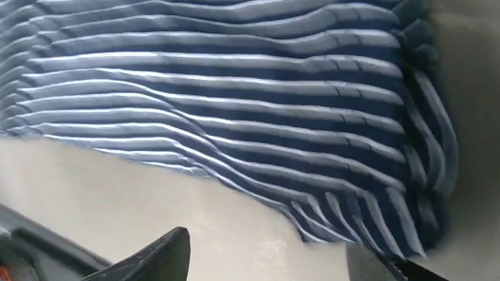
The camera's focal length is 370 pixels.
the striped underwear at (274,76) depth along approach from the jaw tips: 3.3 centimetres
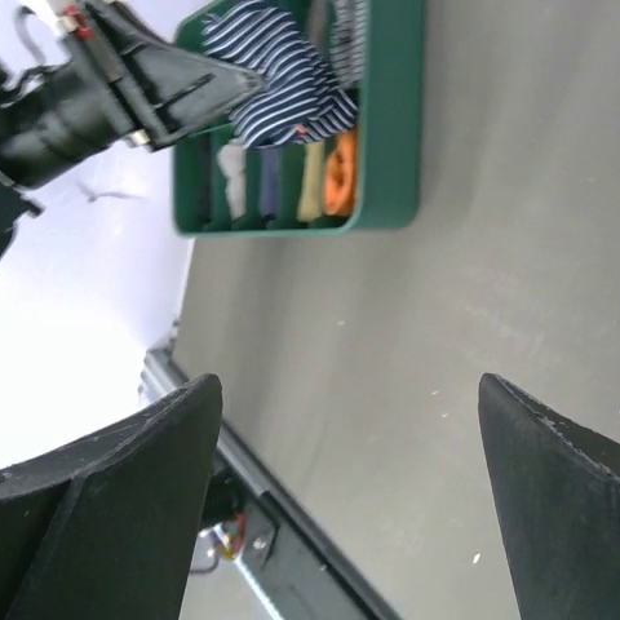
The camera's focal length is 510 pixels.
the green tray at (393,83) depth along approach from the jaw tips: 31.9 centimetres
